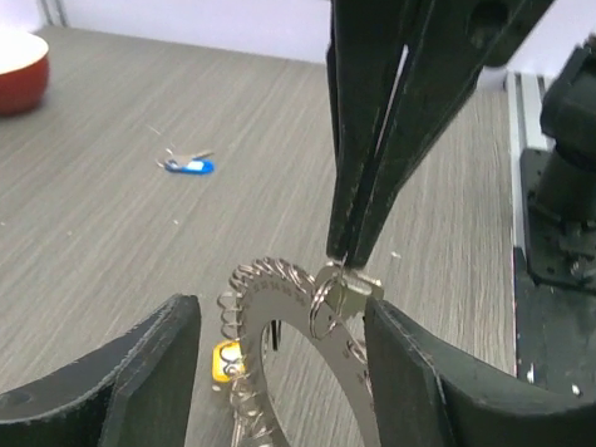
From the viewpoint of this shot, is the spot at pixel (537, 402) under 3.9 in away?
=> yes
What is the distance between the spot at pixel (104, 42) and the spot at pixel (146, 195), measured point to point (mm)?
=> It comes to 395 mm.
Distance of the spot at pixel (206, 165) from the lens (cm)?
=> 49.9 cm or so.
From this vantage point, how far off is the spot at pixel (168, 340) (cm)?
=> Close to 10.8 cm.
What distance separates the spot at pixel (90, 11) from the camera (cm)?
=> That's 79.3 cm.
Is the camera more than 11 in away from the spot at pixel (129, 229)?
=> yes
